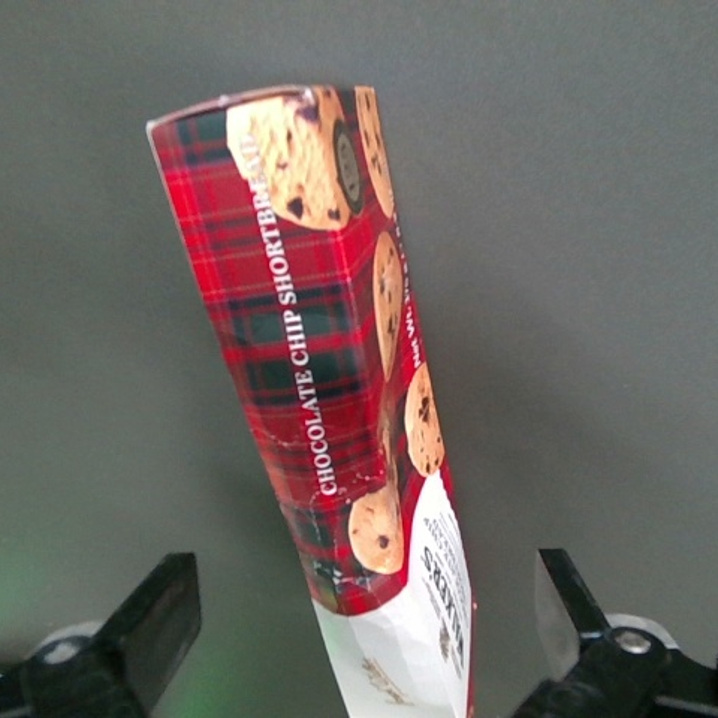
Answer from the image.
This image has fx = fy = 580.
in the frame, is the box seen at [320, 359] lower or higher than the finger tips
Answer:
In the frame, the box seen at [320, 359] appears higher than the finger tips.
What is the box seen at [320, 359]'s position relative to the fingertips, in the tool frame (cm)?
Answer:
Estimate: 0.9 cm left, 5.6 cm up and 0.6 cm back.
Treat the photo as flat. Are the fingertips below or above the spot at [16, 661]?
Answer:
The fingertips appear above the spot at [16, 661] in the photo.
